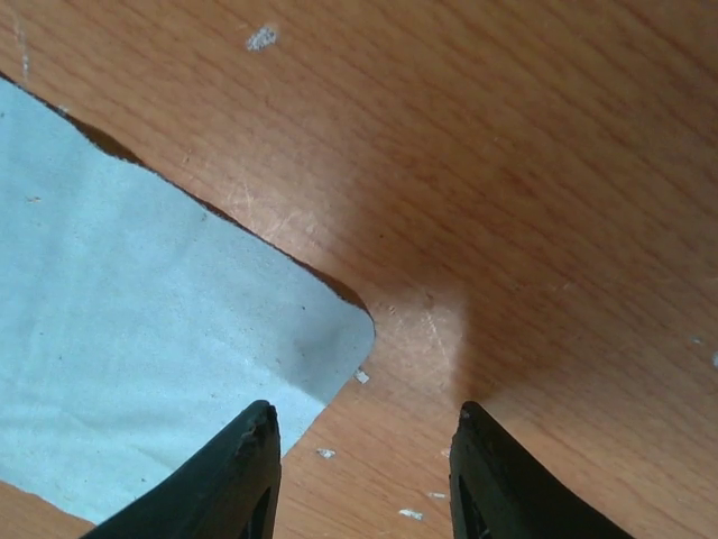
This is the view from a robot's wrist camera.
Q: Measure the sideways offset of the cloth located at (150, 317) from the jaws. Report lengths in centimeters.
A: 5.2 to the left
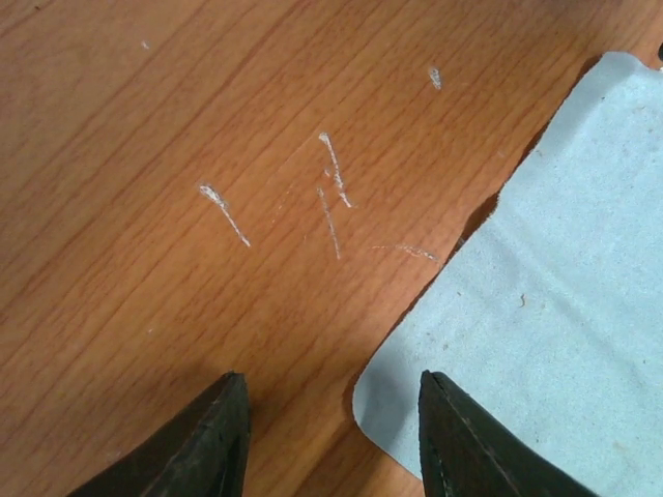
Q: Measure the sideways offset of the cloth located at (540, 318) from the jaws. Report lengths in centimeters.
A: 5.6 to the right
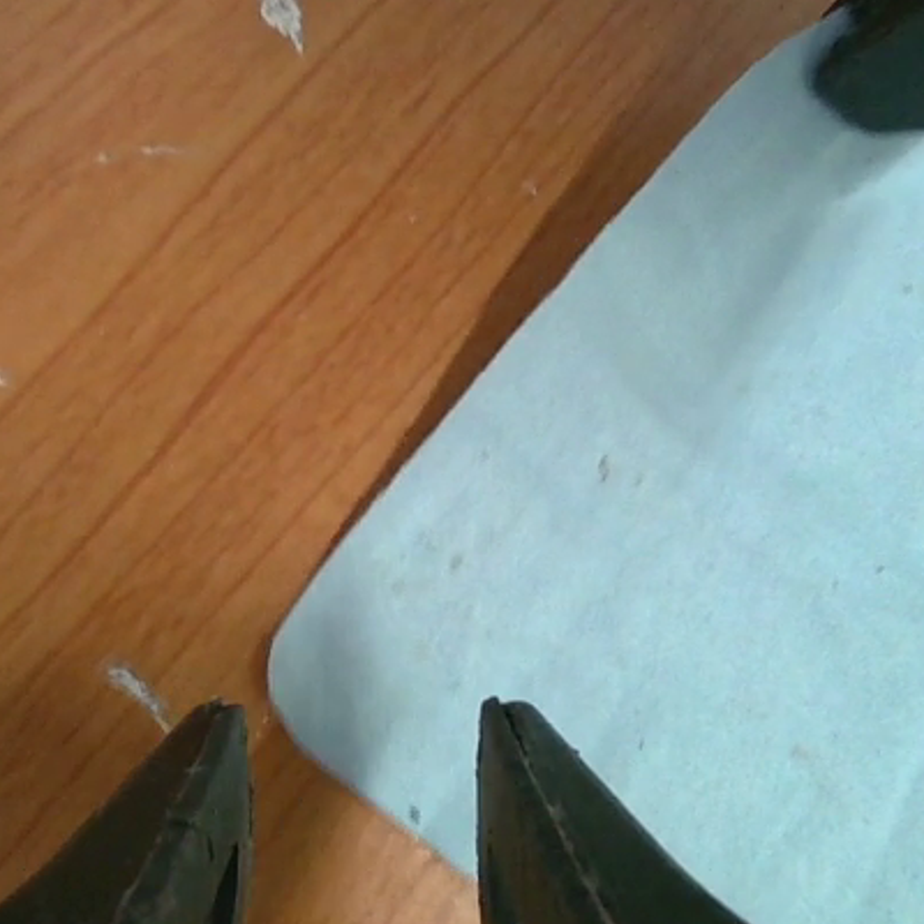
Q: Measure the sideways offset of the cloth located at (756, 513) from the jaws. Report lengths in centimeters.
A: 5.6 to the right
